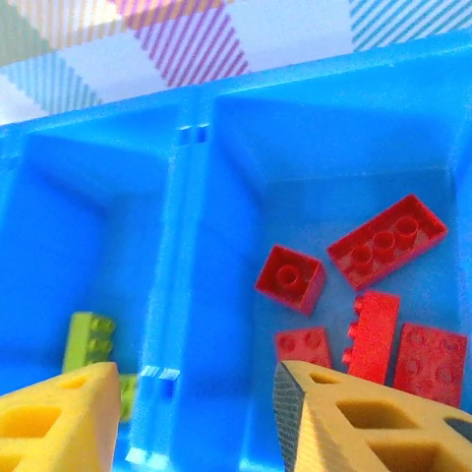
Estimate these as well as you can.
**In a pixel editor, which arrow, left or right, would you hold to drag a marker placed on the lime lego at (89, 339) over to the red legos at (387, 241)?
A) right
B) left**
A)

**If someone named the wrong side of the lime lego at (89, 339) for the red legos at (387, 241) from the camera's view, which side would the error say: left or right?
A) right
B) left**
B)

